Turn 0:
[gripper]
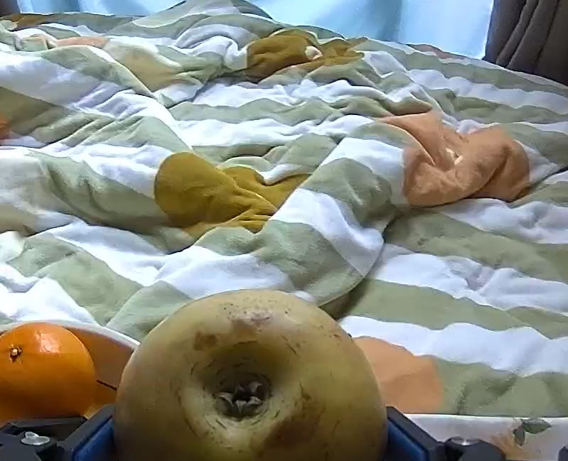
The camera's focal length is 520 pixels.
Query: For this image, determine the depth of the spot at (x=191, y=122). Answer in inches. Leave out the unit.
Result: 32.4
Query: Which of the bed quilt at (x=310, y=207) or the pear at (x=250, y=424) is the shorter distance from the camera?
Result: pear
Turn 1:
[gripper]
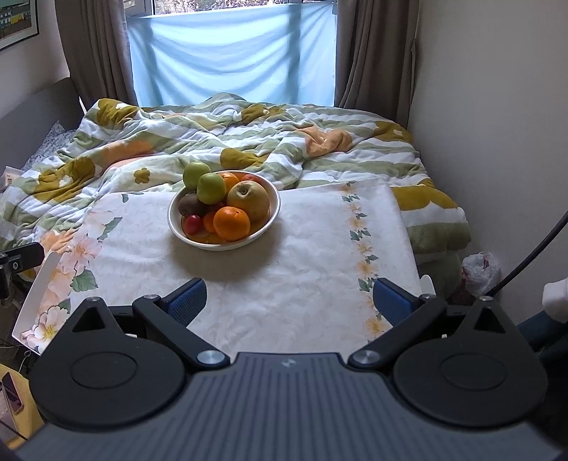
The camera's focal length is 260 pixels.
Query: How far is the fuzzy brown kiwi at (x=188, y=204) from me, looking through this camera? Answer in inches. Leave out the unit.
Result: 16.9
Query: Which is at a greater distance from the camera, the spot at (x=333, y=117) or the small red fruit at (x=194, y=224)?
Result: spot at (x=333, y=117)
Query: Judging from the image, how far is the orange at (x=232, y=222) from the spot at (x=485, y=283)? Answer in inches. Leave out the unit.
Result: 30.2
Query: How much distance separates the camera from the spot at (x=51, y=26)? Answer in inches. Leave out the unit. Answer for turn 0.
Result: 41.9
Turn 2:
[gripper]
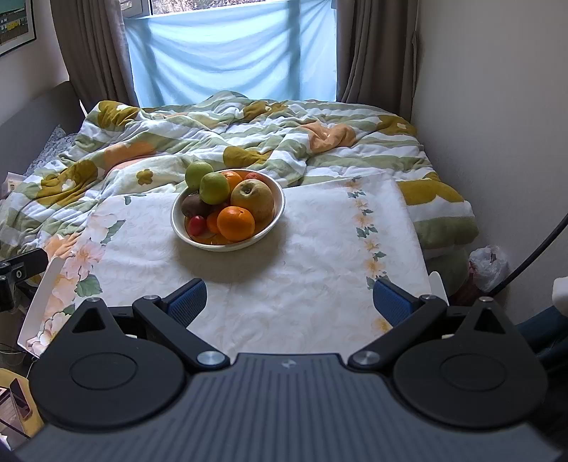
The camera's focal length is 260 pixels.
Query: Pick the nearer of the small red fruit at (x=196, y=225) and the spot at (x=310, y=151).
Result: small red fruit at (x=196, y=225)
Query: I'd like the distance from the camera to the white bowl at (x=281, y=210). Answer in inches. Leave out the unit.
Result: 16.6
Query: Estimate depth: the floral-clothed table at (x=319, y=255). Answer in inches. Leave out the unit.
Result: 15.6
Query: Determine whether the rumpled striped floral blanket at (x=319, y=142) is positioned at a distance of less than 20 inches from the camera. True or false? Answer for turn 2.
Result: False
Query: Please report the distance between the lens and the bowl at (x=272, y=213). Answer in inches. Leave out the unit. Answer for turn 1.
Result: 17.3
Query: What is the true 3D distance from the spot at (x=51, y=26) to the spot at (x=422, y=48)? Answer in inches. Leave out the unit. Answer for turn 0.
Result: 32.1
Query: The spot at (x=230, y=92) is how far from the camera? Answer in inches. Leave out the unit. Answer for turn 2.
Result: 52.7
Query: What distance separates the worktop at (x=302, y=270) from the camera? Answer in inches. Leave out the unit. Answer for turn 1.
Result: 15.3
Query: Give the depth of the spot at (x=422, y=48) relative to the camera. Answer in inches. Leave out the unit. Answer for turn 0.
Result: 41.6
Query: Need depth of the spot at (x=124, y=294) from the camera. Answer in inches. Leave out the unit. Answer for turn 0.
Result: 21.8
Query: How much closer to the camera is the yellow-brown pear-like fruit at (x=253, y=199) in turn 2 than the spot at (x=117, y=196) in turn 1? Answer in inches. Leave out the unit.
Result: 4.2
